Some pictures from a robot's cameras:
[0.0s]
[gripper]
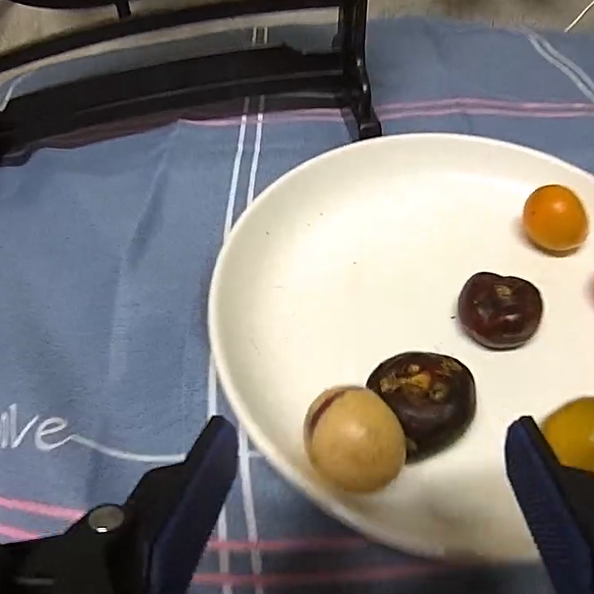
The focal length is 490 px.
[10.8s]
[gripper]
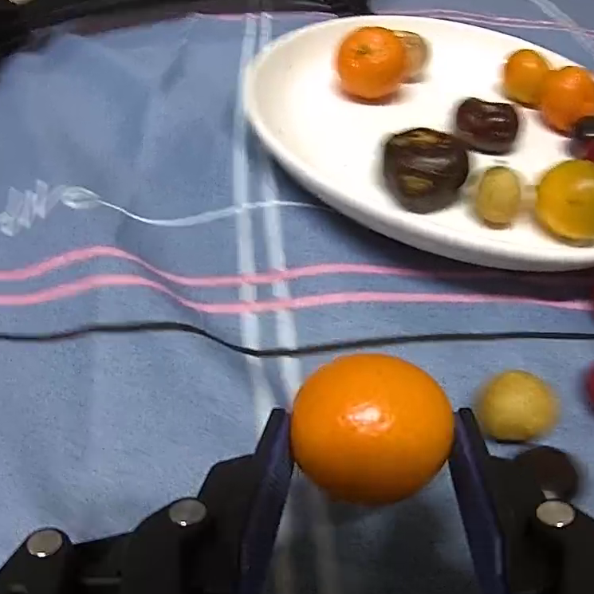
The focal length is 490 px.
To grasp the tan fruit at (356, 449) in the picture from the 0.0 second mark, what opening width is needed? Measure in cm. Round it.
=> Probably around 3 centimetres.
